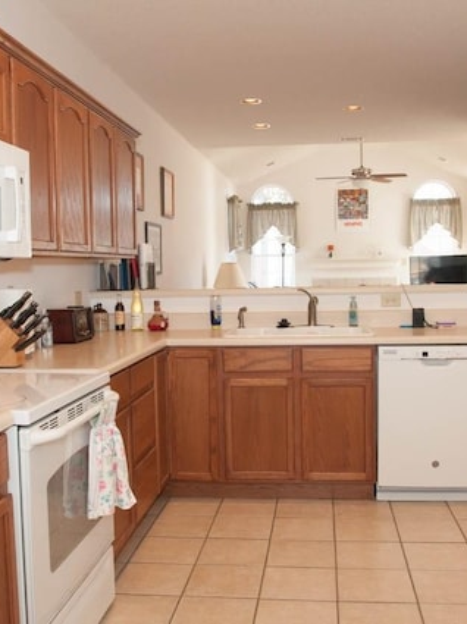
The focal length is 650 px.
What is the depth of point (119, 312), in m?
3.836
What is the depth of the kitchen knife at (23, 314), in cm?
251.7
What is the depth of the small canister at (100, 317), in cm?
374.0
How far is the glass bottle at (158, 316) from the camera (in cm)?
377.2
